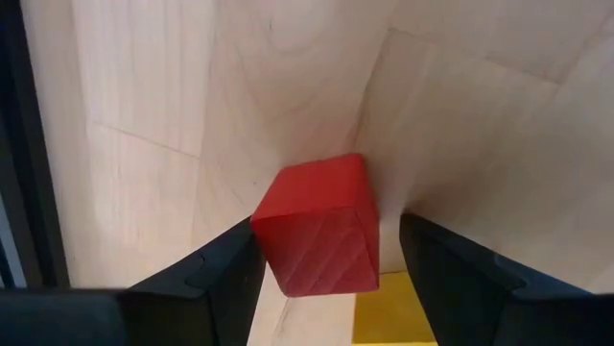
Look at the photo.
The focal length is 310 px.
Right now, the yellow block at (390,323) is 3.5 cm from the gripper tips.
Compared with the fingertips, the red block at (314,217) sits off to the side by 0.9 cm left.
In the end effector's frame, the red block at (314,217)'s up/down displacement from the approach line is 1.8 cm up.
